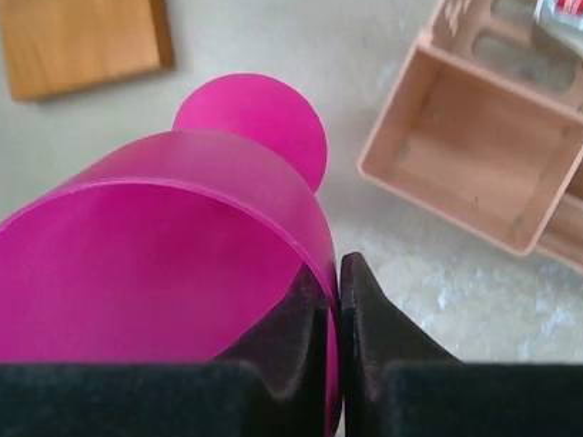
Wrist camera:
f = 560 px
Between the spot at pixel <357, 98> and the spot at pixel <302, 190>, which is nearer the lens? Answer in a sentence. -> It's the spot at pixel <302, 190>.
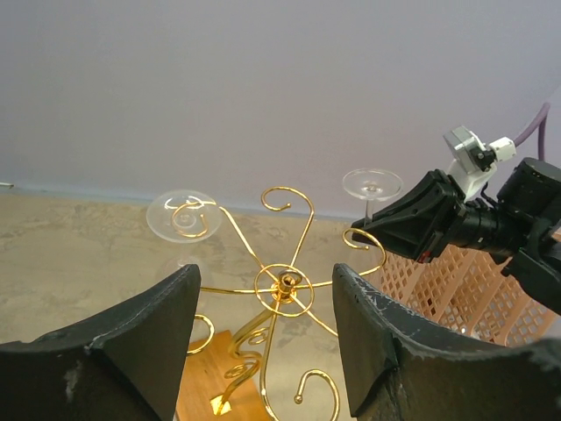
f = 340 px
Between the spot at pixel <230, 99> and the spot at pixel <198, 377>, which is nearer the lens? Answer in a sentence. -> It's the spot at pixel <198, 377>.
